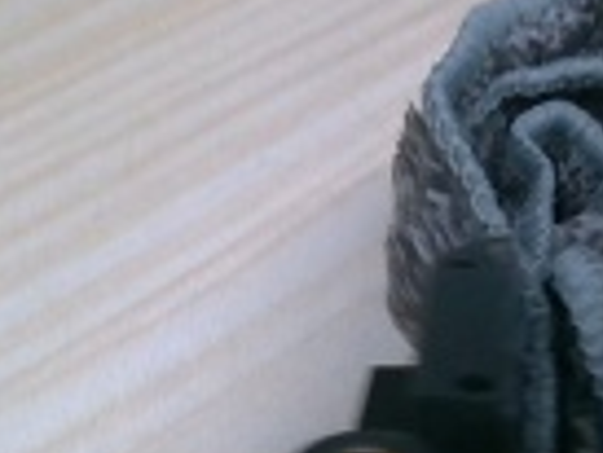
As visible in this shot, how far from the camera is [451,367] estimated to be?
79mm

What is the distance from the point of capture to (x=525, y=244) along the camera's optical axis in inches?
4.26

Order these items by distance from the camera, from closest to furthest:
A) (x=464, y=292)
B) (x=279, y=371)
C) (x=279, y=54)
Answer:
(x=464, y=292), (x=279, y=371), (x=279, y=54)

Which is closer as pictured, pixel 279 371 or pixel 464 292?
pixel 464 292

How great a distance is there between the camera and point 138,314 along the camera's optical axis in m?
0.171

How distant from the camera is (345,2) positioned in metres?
0.217

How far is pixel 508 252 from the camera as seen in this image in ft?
0.329

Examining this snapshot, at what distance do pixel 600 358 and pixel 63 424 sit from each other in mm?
96

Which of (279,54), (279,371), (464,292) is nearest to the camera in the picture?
(464,292)

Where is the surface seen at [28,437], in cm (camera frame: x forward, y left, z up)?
(15.9, 4.1, -3.3)

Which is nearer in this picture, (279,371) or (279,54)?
(279,371)

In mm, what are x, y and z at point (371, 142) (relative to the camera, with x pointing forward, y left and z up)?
(192, -15, 17)

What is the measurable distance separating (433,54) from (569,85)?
0.087 meters

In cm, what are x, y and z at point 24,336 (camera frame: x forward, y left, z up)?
(16.9, 4.4, -1.9)

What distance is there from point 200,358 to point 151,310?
0.043 ft

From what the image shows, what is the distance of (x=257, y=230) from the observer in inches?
7.11

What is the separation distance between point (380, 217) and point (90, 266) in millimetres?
52

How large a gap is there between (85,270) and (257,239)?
0.030 metres

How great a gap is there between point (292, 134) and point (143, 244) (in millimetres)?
37

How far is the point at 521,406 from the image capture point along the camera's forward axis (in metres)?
0.084

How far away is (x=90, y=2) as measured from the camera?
0.710 ft

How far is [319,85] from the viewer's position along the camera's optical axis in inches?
7.96
